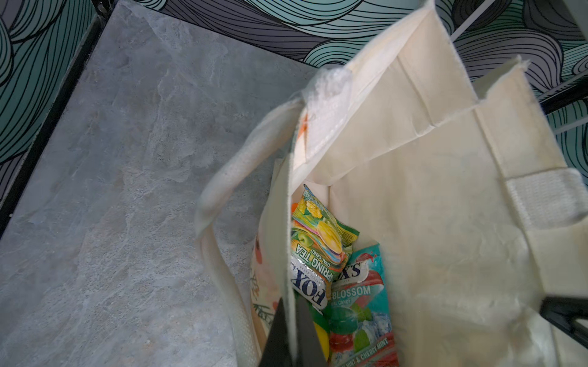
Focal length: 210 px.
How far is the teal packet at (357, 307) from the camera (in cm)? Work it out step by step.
True size: about 7.1 cm
Edge pixels: (330, 310), (388, 305)
Size in pixels = sqrt((388 - 330)^2 + (310 - 305)^2) = 58 px
Depth = focal length * true size / size in pixels = 210 * 7.1 / 58 = 25.7 cm
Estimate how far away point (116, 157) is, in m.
0.332
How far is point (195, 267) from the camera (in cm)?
32.1
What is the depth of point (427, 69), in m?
0.138
